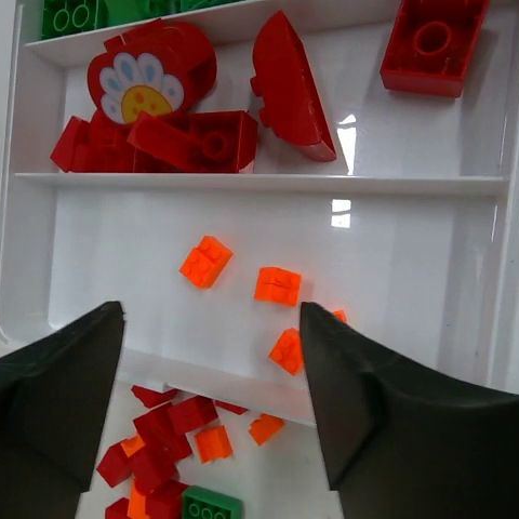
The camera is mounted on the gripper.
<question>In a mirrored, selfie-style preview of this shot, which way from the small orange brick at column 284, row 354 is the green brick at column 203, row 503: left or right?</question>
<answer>Right.</answer>
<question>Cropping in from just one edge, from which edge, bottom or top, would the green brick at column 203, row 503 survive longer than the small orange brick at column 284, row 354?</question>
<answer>Top.</answer>
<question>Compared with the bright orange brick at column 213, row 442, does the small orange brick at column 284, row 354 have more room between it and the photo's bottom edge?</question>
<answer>Yes.</answer>
